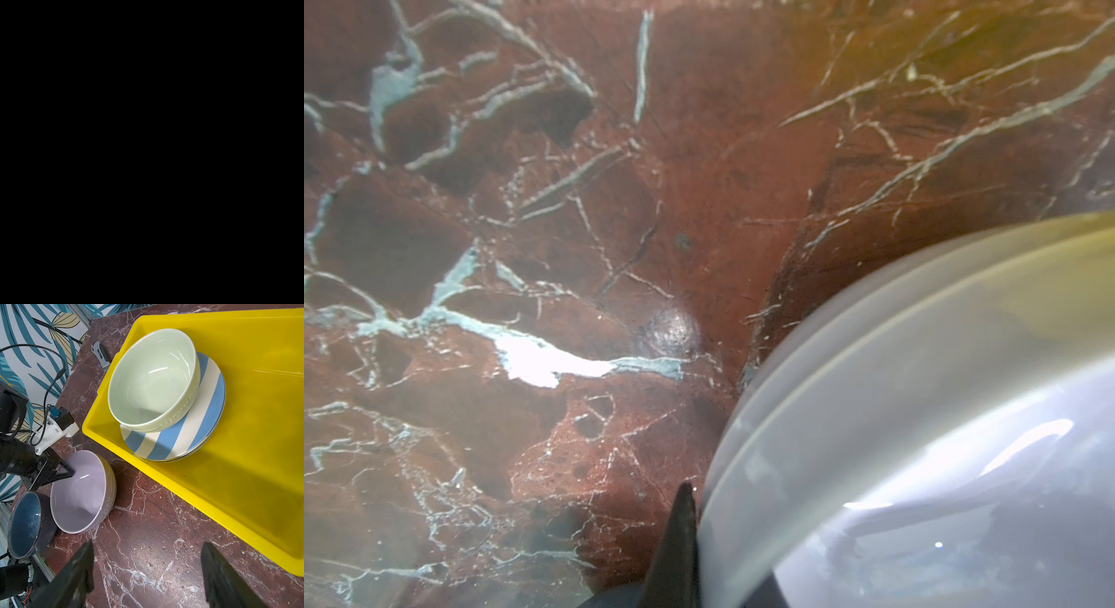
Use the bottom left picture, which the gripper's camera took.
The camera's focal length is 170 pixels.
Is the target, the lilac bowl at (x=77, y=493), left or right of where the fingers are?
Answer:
left
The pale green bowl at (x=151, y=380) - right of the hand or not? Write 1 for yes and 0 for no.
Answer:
1
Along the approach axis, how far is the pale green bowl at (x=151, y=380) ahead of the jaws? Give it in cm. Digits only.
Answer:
29.0
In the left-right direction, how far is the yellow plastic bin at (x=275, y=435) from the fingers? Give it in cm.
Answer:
right by 19.6
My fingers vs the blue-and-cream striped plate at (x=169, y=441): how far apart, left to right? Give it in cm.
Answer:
right by 4.5
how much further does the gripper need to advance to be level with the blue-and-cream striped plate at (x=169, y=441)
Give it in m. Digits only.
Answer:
0.209
